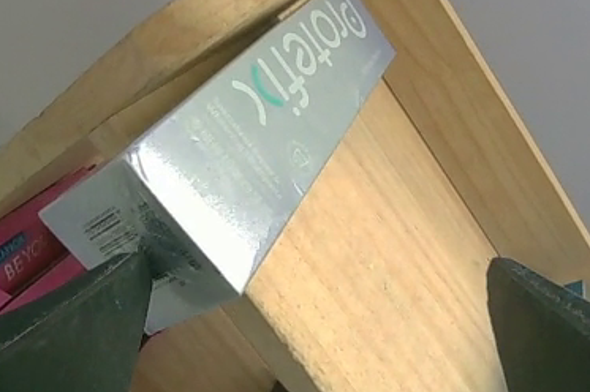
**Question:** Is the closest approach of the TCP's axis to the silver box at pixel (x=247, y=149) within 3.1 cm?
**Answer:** Yes

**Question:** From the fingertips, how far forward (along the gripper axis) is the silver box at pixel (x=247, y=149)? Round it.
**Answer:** 3 cm

